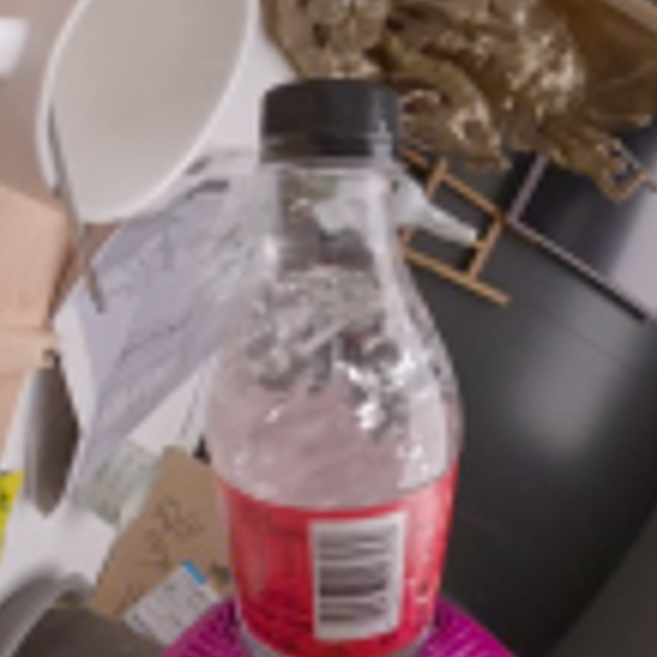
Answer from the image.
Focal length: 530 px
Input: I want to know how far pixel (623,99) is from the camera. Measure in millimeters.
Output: 522 mm.
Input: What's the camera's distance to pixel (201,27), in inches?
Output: 5.9 in.
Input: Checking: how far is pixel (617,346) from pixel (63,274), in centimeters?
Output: 249.7 cm.
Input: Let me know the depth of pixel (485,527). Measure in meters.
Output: 2.341 m.
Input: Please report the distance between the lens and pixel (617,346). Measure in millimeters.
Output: 2247 mm.
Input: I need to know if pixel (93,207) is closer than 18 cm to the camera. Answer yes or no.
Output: Yes.
